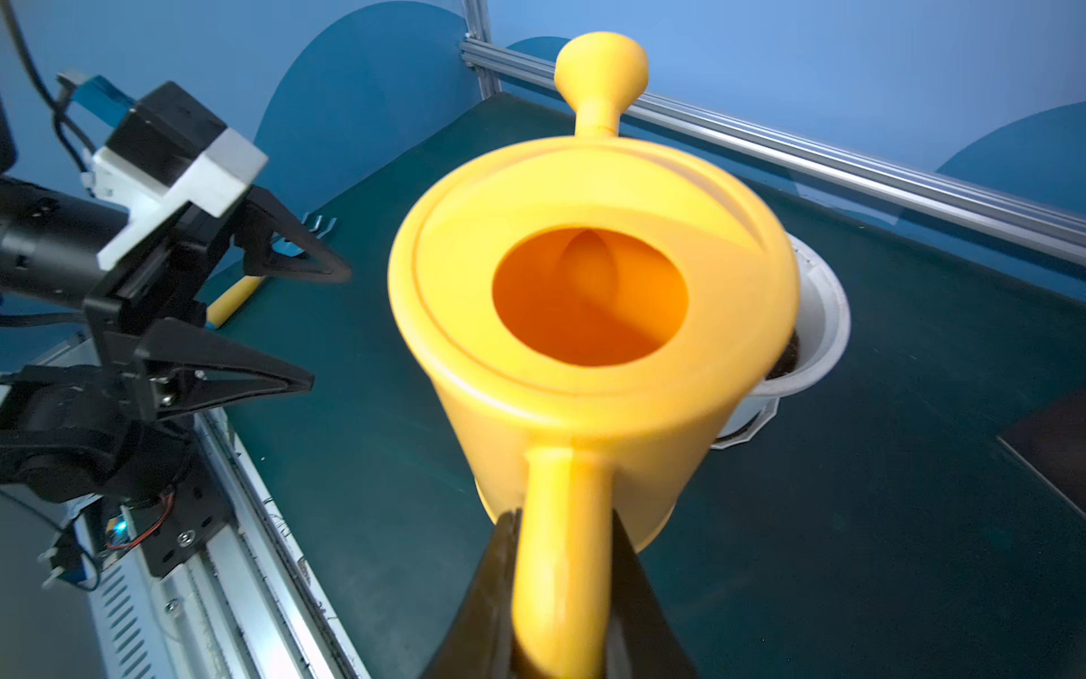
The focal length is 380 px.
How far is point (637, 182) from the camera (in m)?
0.099
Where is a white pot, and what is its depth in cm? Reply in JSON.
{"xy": [823, 321], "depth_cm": 29.4}
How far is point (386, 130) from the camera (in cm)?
71.3
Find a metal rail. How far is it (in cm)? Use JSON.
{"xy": [895, 185], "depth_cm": 46.5}
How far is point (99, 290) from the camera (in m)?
0.192
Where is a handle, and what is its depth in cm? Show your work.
Location: (563, 553)
Endpoints: (516, 562), (611, 565)
Apparent span = √((611 - 516)² + (565 - 562)²) = 95 px
True span ≈ 1.4 cm
Distance = focal length · true span / apparent span = 380 · 1.4 / 95 = 5.6 cm
